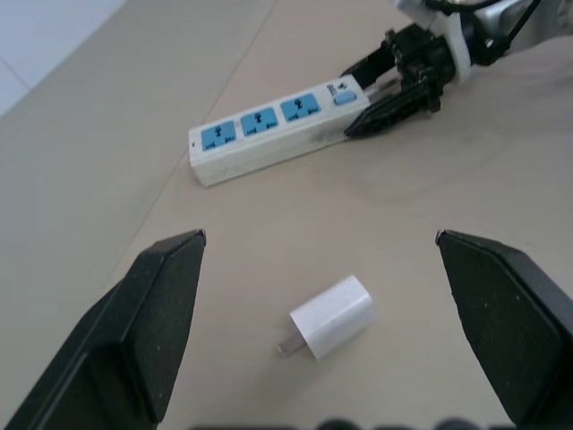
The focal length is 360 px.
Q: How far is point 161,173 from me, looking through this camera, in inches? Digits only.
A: 15.0
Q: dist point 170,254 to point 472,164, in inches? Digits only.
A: 10.7
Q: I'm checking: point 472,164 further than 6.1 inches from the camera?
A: Yes
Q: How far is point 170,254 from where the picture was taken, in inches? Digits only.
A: 3.0
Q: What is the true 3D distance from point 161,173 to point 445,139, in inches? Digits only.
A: 11.1
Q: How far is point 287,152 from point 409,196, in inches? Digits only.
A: 4.8
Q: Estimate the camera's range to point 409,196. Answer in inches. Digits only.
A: 10.9
